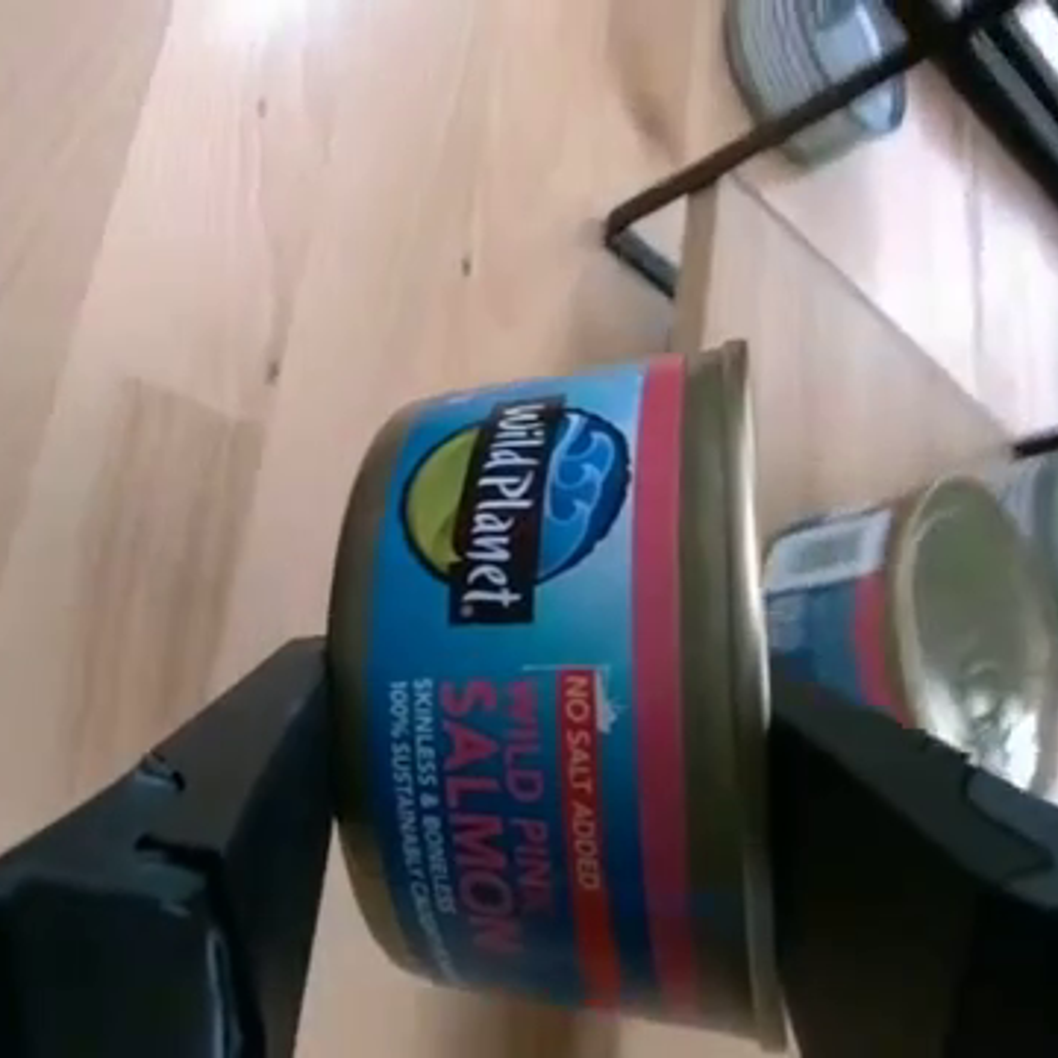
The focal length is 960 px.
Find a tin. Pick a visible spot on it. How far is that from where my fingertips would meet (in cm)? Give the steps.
Where the fingertips would meet: at (515, 691), depth ~ 10.9 cm
Tin: at (551, 674), depth ~ 8.7 cm
Forward = object depth - fingertip depth = 8.7 - 10.9 = -2.2 cm
Right of the fingertips ~ 0.1 cm
Down from the fingertips ~ -0.5 cm
Distance = sqrt(forward**2 + right**2 + down**2) = sqrt((-2.2)**2 + 0.1**2 + (-0.5)**2) = 2.3 cm
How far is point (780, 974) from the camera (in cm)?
8.8
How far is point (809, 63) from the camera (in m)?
0.365
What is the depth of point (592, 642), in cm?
8.6
